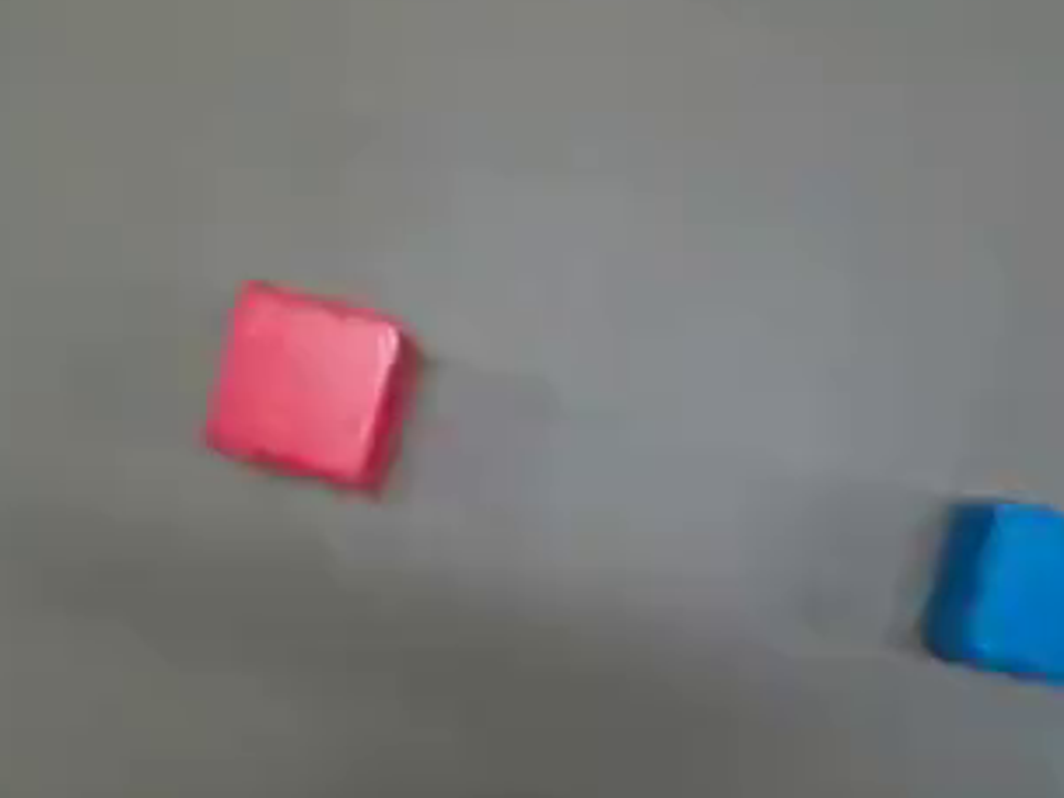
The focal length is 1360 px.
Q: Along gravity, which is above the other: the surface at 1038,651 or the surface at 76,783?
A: the surface at 1038,651
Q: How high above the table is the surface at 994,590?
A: 5.2cm
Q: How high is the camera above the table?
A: 44.6cm
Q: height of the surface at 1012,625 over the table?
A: 5.3cm
